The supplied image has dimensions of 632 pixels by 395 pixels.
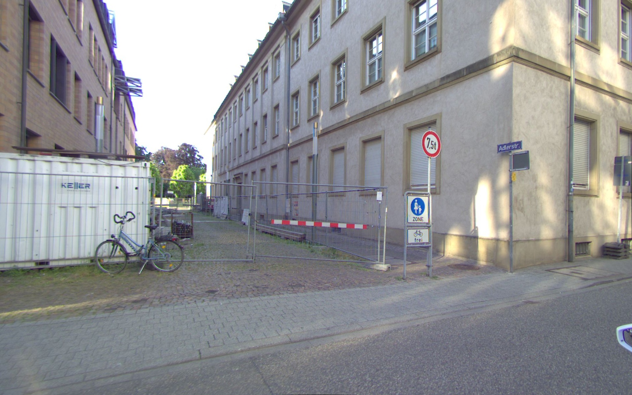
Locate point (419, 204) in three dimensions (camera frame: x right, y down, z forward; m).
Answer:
(2.23, 0.09, 7.16)

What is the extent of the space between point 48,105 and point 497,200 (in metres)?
15.3

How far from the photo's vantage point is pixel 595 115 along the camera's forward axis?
33.1ft

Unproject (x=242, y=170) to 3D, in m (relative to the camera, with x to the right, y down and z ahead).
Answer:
(-7.42, -2.77, 31.56)

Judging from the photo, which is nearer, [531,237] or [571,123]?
[531,237]

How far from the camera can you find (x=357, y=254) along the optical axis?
936 centimetres

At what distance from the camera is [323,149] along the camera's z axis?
1679 centimetres

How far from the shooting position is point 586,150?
996 cm

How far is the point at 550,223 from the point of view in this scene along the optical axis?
8.91 meters

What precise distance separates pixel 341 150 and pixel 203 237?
7.21 metres

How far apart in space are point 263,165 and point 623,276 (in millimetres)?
22407

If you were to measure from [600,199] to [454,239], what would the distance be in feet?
17.2

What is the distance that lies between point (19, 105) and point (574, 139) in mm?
16110

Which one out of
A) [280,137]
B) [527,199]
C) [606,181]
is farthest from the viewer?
[280,137]

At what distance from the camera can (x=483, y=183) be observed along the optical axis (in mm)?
8521

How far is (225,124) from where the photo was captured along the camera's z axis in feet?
130

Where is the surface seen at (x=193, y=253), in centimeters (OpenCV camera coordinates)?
(-328, 135, 848)

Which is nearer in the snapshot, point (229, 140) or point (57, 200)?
point (57, 200)

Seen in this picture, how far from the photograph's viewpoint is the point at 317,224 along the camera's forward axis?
8082 mm

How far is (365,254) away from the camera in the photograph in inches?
361

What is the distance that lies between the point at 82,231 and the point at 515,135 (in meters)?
10.4

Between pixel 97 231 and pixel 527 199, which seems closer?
pixel 97 231

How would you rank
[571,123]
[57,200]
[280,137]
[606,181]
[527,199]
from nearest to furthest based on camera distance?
1. [57,200]
2. [527,199]
3. [571,123]
4. [606,181]
5. [280,137]
